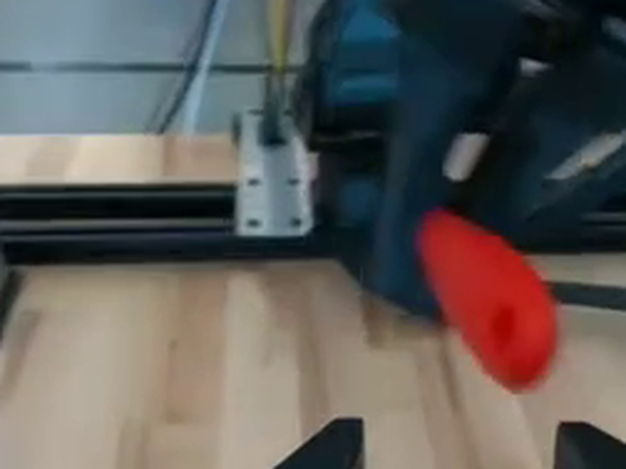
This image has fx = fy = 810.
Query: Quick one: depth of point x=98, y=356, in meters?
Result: 0.498 meters
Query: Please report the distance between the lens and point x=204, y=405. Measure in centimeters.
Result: 46.4 centimeters
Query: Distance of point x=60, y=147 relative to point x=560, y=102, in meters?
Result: 0.570 meters
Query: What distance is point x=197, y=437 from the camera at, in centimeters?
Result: 44.4 centimeters
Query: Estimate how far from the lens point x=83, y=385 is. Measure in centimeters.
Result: 47.7 centimeters
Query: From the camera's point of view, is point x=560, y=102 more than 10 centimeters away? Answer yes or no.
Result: yes
